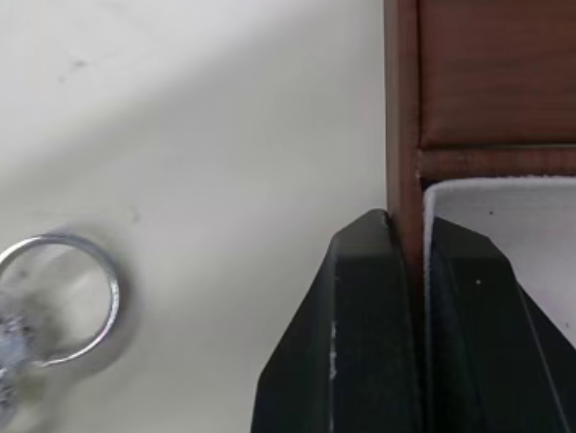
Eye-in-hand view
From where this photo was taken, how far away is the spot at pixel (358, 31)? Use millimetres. 116 millimetres
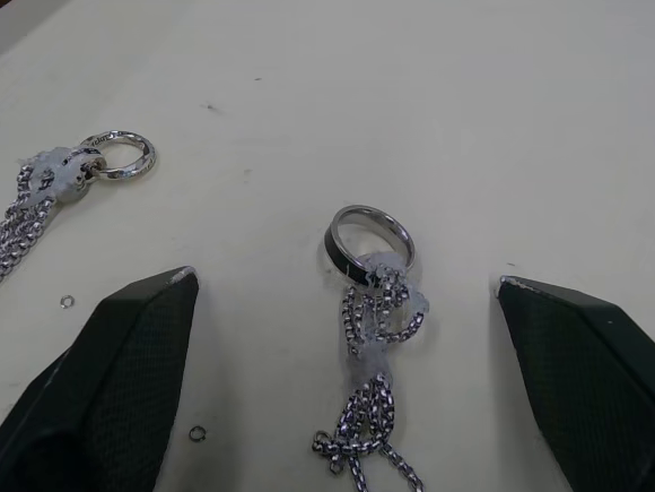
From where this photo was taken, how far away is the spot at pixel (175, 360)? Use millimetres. 87 millimetres
